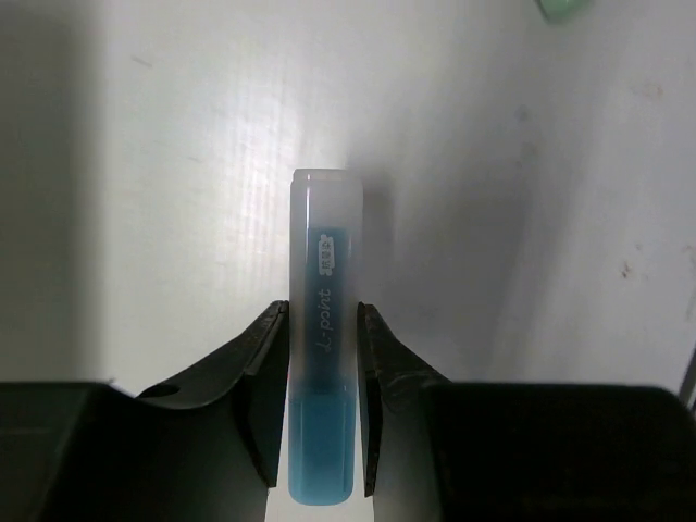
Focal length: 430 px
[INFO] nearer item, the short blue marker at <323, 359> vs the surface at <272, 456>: The surface at <272, 456>
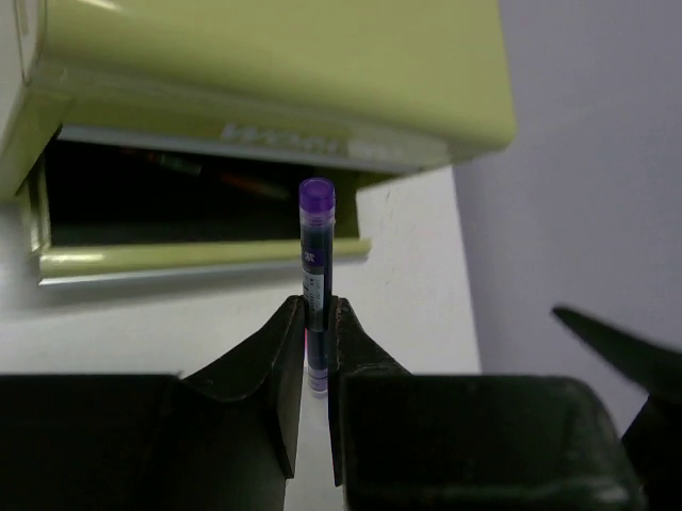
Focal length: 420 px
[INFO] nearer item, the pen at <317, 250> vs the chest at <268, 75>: The pen
